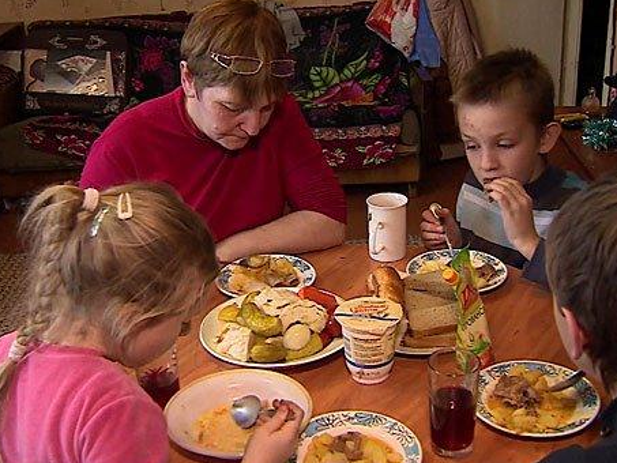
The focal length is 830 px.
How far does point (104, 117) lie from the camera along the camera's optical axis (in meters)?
4.31

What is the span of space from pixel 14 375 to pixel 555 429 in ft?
2.41

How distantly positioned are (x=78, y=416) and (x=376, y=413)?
1.44 feet

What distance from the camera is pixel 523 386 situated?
1247 millimetres

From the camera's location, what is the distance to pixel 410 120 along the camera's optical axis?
409cm

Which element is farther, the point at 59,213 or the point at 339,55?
the point at 339,55

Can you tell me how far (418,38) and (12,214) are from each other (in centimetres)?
227

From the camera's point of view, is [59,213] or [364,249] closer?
[59,213]

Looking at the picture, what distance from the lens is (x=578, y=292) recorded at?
0.94 m

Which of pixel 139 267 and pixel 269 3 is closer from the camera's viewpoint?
pixel 139 267

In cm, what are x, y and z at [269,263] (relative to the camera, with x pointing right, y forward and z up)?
(-8, 171, -7)

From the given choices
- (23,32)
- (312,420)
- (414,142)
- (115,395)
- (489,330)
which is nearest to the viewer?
(115,395)

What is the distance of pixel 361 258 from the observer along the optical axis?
5.76ft

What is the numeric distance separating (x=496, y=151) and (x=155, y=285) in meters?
0.98

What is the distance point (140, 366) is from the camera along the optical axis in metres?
1.21

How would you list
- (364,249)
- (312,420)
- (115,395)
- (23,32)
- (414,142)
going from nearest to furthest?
(115,395), (312,420), (364,249), (414,142), (23,32)

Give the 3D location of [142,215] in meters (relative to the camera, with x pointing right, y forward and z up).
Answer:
(-0.21, 1.06, 0.02)

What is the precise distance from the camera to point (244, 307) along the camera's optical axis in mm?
1440

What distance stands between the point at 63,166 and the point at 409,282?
3106 millimetres

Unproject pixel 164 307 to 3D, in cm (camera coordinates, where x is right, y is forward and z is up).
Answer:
(-19, 108, -10)

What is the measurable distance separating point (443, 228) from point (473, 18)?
309 centimetres

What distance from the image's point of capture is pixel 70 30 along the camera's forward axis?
455 cm

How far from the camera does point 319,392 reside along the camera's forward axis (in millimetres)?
1307
